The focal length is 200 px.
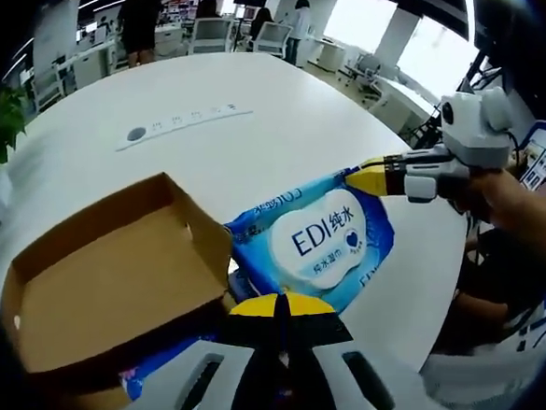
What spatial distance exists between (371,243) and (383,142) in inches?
16.44

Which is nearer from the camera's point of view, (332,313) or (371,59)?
(332,313)

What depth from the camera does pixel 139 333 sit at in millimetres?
78

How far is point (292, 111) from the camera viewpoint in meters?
0.44

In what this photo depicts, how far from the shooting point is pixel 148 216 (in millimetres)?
195

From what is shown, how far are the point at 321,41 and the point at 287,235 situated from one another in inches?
189.11

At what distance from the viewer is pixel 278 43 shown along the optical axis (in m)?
2.11

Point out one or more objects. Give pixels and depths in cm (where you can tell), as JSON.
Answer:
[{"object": "wipes pack", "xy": [317, 248], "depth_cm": 15.1}, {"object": "white table", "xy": [285, 124], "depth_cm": 39.2}, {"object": "open shoe box", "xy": [108, 284]}]

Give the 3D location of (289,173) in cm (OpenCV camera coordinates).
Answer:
(2.6, -5.0, 31.0)

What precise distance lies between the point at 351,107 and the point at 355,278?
23.32 inches

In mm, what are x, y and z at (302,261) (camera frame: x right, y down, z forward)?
(22, 42, 142)

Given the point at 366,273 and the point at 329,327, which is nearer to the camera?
the point at 329,327

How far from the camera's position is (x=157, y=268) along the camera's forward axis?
0.419 ft

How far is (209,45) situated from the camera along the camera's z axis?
1.68m

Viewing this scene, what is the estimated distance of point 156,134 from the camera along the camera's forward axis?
0.30m

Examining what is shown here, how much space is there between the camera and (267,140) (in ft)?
1.14

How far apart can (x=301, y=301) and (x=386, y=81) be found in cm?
227.3

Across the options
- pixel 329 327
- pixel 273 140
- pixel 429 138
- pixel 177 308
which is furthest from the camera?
pixel 429 138
